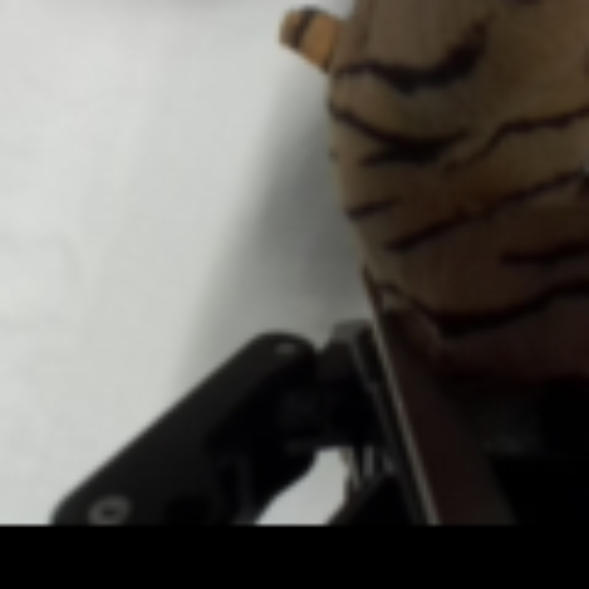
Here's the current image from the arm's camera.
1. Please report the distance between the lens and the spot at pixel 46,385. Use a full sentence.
The distance between the lens and the spot at pixel 46,385 is 35.0 cm.
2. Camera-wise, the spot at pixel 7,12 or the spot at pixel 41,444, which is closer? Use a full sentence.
Weighing the spot at pixel 7,12 against the spot at pixel 41,444 for camera distance, the nearer is the spot at pixel 7,12.
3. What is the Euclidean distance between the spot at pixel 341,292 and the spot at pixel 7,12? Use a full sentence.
The estimated distance from the spot at pixel 7,12 to the spot at pixel 341,292 is 22.5 cm.
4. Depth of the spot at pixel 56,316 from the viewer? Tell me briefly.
The depth of the spot at pixel 56,316 is 33.7 cm.
